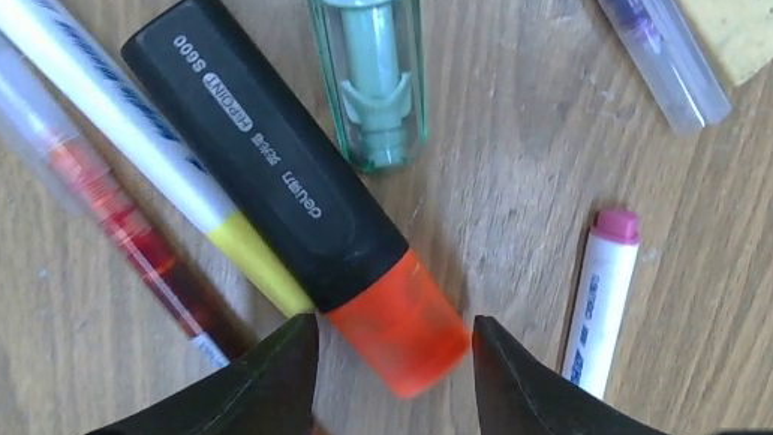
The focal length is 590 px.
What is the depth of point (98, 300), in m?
0.152
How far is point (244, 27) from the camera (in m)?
0.134
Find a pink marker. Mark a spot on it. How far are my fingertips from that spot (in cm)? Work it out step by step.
Where the fingertips would meet: pixel (393, 328), depth ≈ 14.9 cm
Pink marker: pixel (605, 269), depth ≈ 15.4 cm
Ahead = object depth - fingertip depth = 15.4 - 14.9 = 0.5 cm
Right of the fingertips ≈ 5.6 cm
Down from the fingertips ≈ -1.5 cm
Straight-line distance = √(ahead² + right² + down²) = √(0.5² + 5.6² + (-1.5)²) = 5.8 cm
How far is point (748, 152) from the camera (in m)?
0.157
